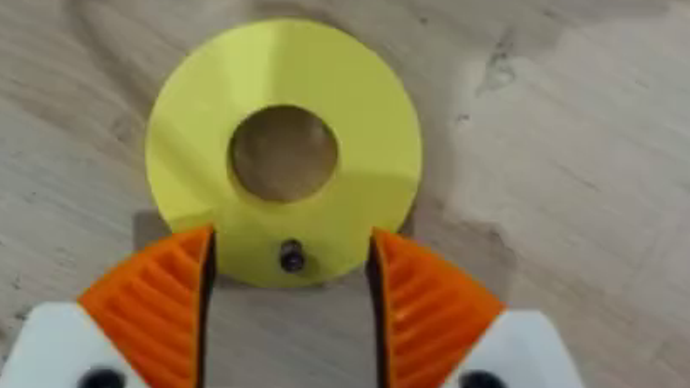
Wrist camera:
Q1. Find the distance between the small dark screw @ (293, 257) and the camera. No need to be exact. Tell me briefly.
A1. Depth: 208 millimetres.

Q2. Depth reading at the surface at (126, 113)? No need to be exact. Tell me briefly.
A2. Depth: 207 millimetres.

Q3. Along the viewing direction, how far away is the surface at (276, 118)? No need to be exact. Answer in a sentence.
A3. The camera is 210 millimetres from the surface at (276, 118).

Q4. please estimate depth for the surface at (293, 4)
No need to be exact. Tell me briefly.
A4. Roughly 203 millimetres.

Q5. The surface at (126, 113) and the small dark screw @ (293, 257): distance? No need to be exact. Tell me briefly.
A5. Estimated: 75 millimetres.

